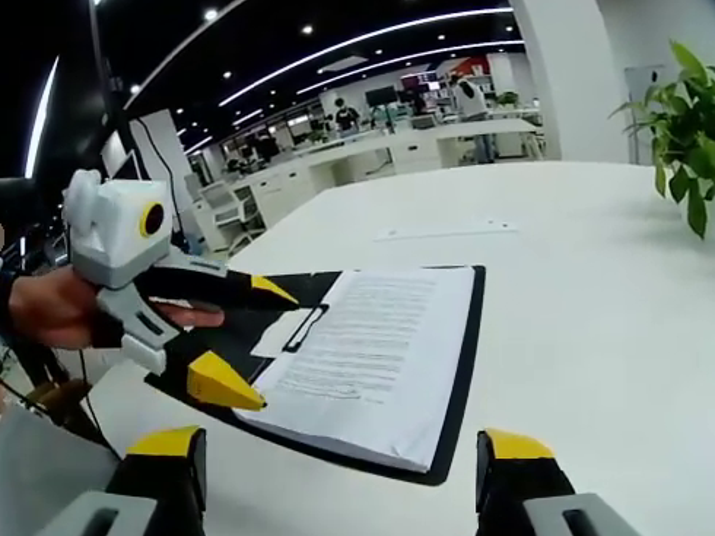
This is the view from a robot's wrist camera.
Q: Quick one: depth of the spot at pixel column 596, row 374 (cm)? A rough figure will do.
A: 21 centimetres
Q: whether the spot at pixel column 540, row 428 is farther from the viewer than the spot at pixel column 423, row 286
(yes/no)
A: no
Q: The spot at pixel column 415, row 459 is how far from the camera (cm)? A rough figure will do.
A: 20 centimetres
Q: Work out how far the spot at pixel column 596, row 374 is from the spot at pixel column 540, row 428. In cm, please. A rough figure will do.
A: 8 centimetres
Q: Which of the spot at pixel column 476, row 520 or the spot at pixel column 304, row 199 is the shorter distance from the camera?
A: the spot at pixel column 476, row 520
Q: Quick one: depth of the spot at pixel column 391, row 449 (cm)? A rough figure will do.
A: 21 centimetres
